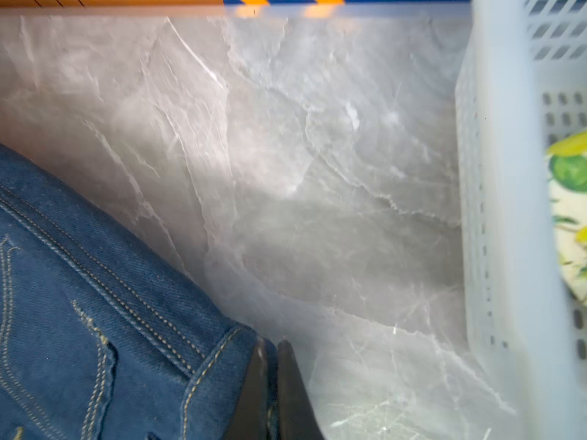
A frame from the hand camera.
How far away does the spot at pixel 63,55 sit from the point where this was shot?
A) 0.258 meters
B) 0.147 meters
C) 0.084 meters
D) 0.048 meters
A) 0.258 meters
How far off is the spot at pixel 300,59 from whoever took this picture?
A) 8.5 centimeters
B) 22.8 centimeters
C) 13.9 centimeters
B) 22.8 centimeters
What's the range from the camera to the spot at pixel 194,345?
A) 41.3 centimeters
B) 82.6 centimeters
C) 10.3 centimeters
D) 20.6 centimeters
C) 10.3 centimeters
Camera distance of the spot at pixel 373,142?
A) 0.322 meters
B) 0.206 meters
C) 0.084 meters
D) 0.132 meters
B) 0.206 meters
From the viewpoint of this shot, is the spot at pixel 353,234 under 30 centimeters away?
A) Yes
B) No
A) Yes
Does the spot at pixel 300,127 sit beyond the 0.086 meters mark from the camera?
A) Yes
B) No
A) Yes
